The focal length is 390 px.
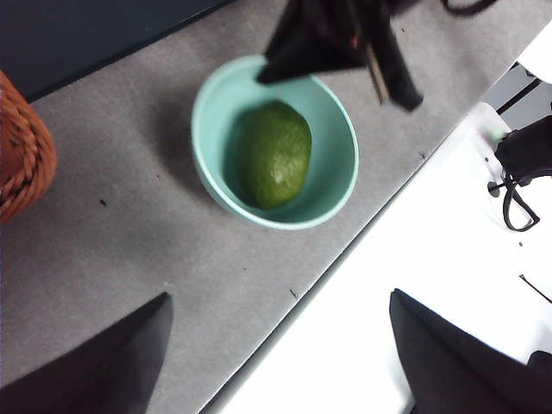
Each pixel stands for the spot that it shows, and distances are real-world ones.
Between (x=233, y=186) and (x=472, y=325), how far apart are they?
0.277 metres

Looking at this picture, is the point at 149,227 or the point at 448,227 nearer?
the point at 149,227

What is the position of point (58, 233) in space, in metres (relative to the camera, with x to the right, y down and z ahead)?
(-0.148, 0.017, 0.259)

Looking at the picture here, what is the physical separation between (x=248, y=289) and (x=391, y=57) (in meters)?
0.191

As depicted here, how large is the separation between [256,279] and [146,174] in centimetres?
11.7

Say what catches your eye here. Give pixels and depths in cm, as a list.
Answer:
- white edge strip (345, 346): 32.6 cm

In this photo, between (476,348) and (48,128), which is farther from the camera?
(48,128)

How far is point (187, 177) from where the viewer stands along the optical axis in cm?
30.8

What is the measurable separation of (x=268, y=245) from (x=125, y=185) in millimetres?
119

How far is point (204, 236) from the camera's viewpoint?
30.1 centimetres

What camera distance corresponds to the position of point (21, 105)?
212mm

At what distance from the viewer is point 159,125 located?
0.310 m

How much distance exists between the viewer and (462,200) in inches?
17.12

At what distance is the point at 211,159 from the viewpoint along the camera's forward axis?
303 mm

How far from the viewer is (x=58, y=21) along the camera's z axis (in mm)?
297

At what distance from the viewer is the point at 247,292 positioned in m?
0.303

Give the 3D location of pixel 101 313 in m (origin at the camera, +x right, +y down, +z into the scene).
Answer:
(-0.118, 0.069, 0.258)

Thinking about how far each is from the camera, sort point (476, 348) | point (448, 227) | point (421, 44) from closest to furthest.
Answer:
point (476, 348)
point (448, 227)
point (421, 44)
